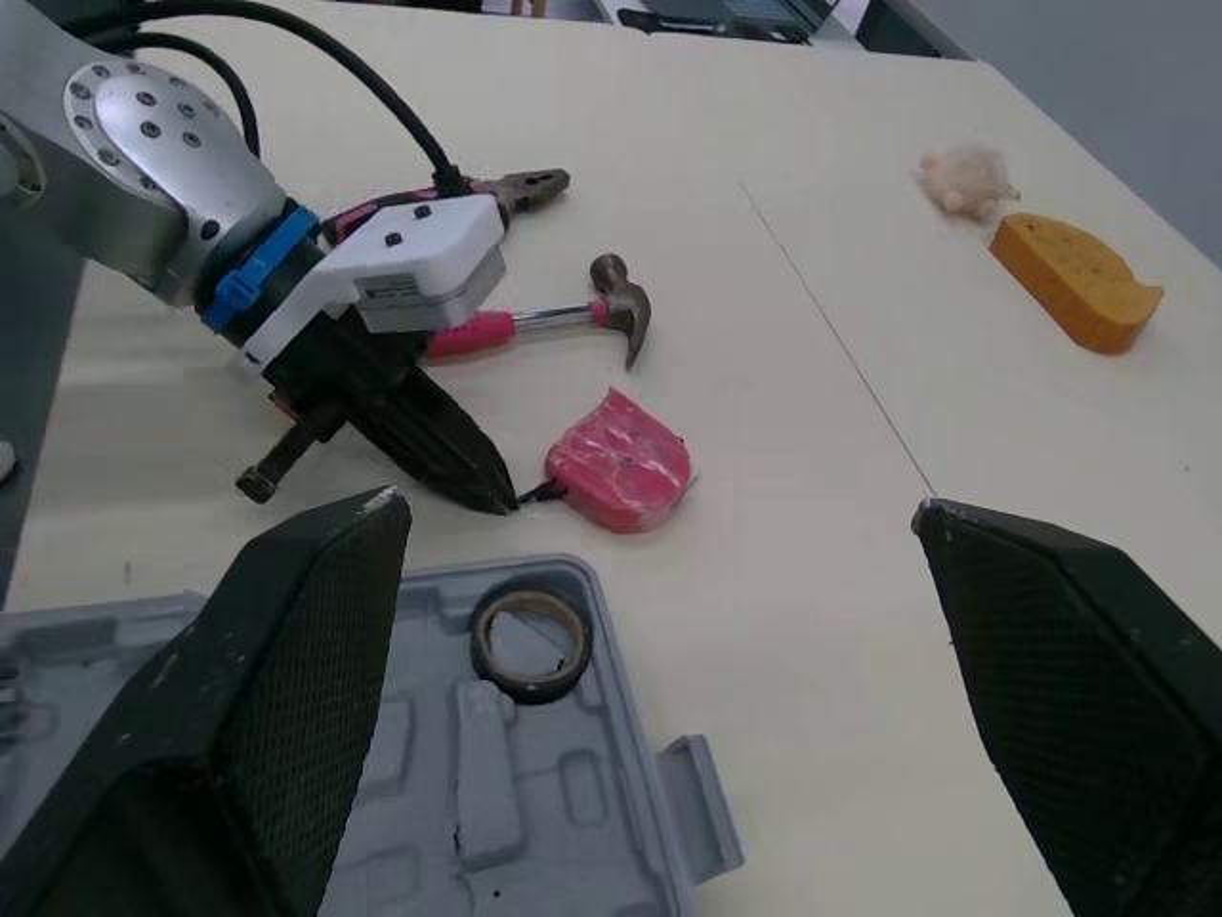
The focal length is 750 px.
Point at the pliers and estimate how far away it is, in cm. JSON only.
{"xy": [520, 191], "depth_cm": 44.0}
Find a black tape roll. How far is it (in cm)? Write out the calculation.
Location: (527, 688)
Endpoints: (470, 646), (590, 646)
Size in the image = 590 - 470 = 120 px
True size ≈ 4.3 cm
Distance = focal length * true size / size in the image = 750 * 4.3 / 120 = 26.9 cm
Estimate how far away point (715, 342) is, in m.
0.41
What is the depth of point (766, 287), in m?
0.45
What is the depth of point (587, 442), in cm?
32.4
